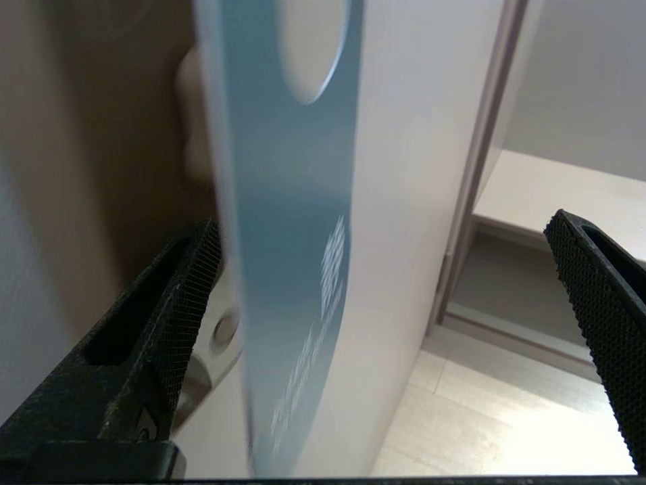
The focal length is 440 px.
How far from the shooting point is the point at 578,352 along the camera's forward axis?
113.6 cm

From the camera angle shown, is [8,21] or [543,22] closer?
[8,21]

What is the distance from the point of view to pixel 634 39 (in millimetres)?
1090

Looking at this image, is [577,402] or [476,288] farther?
[476,288]

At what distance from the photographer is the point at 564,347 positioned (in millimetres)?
1159

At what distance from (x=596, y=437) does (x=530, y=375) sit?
20.0cm

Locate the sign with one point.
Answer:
(284, 202)

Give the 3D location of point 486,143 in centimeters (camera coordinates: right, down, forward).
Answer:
(37.1, -22.6, 97.9)

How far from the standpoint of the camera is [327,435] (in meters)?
0.494

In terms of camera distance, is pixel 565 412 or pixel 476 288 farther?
pixel 476 288

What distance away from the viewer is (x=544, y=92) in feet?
4.038

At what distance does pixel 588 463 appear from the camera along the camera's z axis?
0.969 meters

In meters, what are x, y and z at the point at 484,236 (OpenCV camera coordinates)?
(0.562, -0.021, 1.501)

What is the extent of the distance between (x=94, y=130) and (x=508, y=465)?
1.116m

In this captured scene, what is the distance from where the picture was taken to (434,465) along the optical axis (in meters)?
0.960

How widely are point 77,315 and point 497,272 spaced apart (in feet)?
4.600

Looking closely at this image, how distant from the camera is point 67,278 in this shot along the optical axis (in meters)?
0.123

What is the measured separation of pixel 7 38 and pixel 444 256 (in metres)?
1.085
